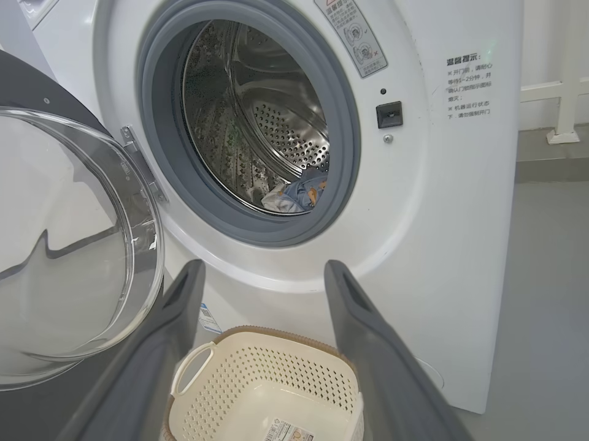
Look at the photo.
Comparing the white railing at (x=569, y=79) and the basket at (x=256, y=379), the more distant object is the white railing.
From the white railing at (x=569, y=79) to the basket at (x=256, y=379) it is 38 inches.
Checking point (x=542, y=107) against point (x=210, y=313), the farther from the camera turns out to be point (x=542, y=107).
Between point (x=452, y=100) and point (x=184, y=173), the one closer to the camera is point (x=452, y=100).
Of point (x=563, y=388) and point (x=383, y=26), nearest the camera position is point (x=383, y=26).
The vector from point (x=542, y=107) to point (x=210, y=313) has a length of 38 inches.
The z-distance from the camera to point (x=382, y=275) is 14 inches.
